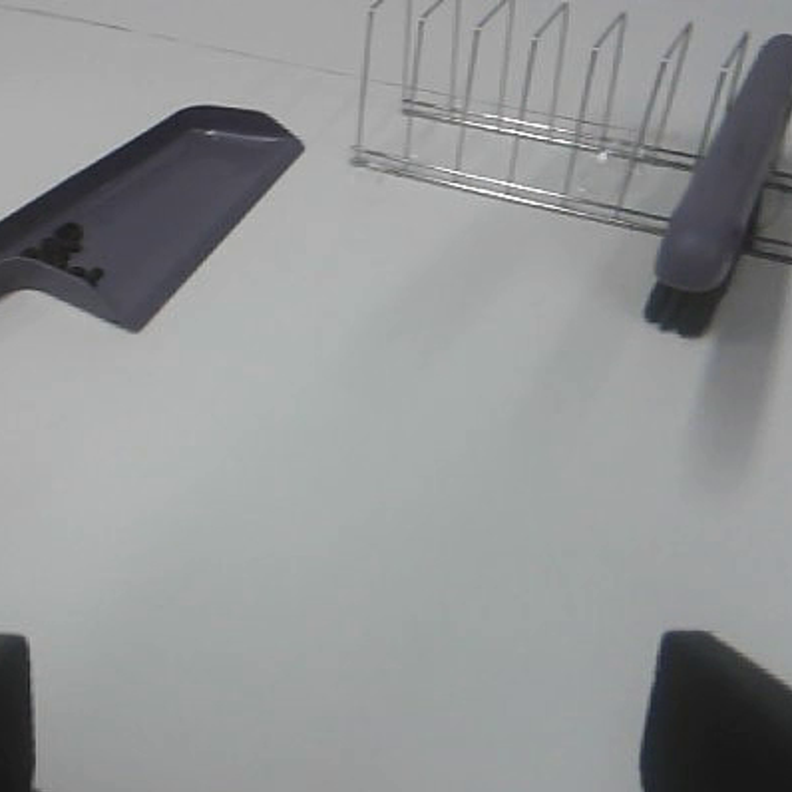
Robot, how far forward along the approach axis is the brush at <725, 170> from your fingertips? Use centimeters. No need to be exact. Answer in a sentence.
Projected onto the approach axis, the distance from the fingertips to the brush at <725, 170> comes to 38 cm.
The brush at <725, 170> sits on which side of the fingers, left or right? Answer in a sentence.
Relative to my fingers, the brush at <725, 170> is on my right.
